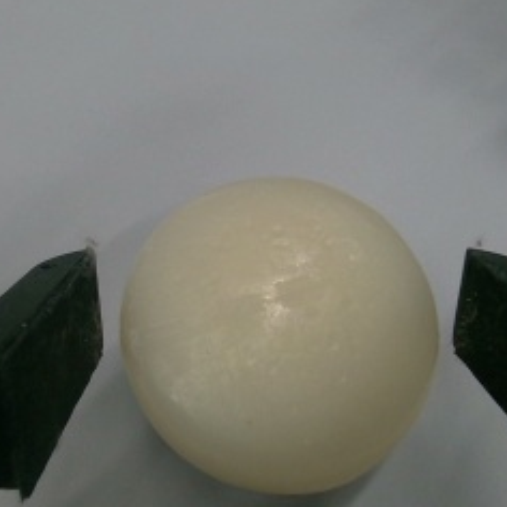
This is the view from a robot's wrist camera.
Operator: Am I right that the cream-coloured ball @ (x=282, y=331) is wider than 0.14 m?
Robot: no
